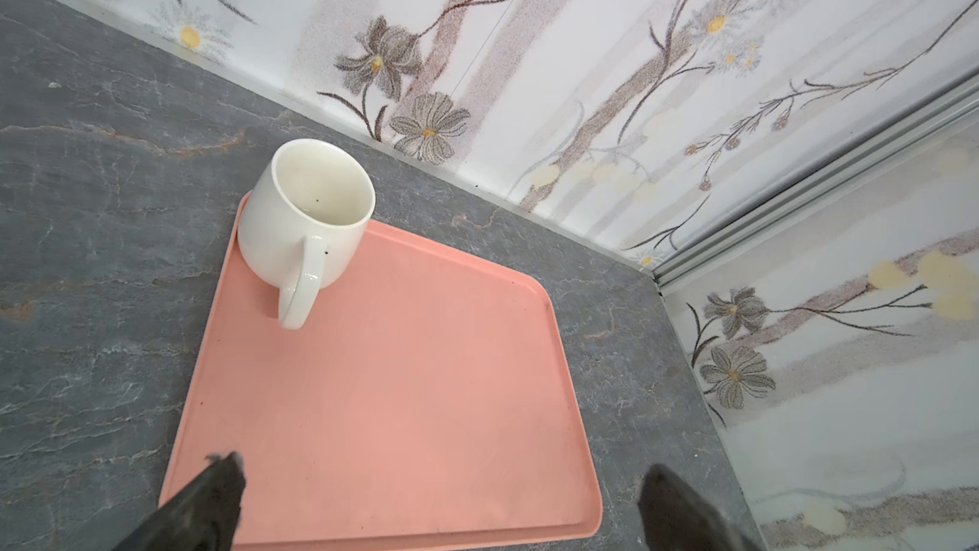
1. Is a rightward sweep from the image centre the one that risks meeting the white mug?
no
2. If the right side of the image is trimmed away right up to the gripper, is the white mug removed?
no
